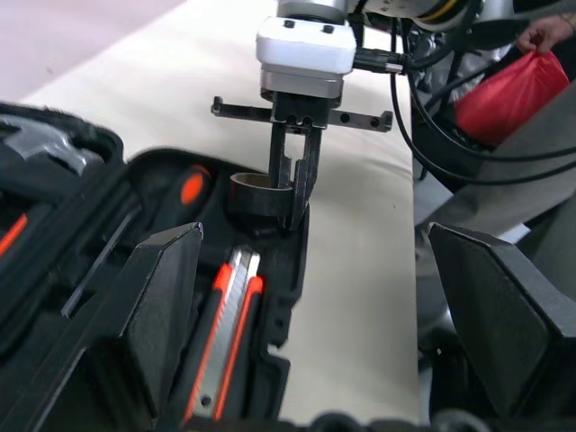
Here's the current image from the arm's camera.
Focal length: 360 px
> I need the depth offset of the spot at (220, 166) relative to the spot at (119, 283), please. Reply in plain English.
21 centimetres.
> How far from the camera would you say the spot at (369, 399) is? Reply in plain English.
That's 20 centimetres.
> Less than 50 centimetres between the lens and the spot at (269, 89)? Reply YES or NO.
YES.
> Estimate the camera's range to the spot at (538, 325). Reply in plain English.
Around 6 centimetres.
